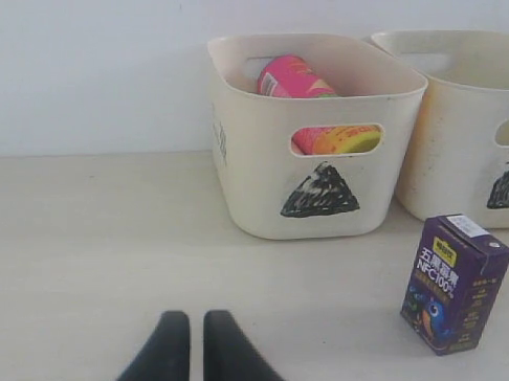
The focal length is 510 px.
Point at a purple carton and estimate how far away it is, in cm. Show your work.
Location: (454, 284)
Edge pixels: (428, 344), (474, 222)
Size in the image = sqrt((474 - 428)^2 + (344 - 222)^2) = 130 px
True size ≈ 9.4 cm
Depth = focal length * true size / size in the image = 510 * 9.4 / 130 = 36.9 cm
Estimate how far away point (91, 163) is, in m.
0.667
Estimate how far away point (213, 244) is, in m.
0.500
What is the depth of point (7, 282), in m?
0.452
